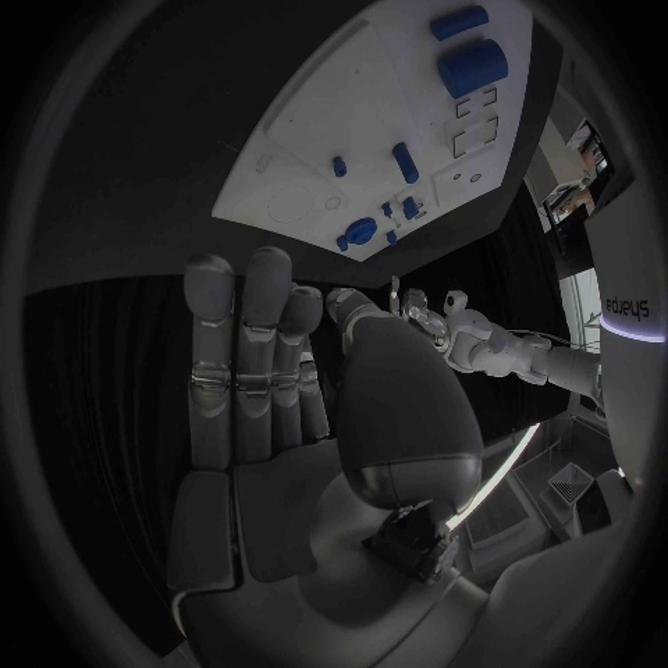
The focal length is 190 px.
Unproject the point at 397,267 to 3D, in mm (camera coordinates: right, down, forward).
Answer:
(247, -194, 649)

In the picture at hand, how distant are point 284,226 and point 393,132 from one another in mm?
178

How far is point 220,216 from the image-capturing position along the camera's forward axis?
7.42 inches

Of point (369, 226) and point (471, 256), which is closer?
point (369, 226)

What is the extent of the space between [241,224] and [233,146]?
0.106 metres

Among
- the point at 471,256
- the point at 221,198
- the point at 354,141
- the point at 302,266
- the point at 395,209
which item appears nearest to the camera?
the point at 354,141

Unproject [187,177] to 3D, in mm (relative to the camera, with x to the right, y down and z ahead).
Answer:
(-142, -124, 127)

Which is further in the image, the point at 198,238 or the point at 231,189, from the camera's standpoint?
the point at 198,238

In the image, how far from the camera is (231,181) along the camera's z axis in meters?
0.154

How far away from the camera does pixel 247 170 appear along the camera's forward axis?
5.92 inches

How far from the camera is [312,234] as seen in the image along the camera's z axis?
0.990 feet

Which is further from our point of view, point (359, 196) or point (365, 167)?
point (359, 196)

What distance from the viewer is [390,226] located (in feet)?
1.164

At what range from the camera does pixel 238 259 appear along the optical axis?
29.4 cm

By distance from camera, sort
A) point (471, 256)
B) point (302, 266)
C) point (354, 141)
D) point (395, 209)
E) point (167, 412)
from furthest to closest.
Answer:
point (471, 256) → point (167, 412) → point (302, 266) → point (395, 209) → point (354, 141)

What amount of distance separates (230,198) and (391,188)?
0.226m

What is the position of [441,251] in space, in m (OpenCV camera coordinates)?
(0.422, -0.249, 0.608)

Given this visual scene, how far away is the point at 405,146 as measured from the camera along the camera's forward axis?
0.514ft

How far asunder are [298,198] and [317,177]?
35 millimetres

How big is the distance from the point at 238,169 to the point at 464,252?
1731 mm

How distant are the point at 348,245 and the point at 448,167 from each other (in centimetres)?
23.1

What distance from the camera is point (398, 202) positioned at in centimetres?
28.0

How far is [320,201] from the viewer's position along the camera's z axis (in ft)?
0.761
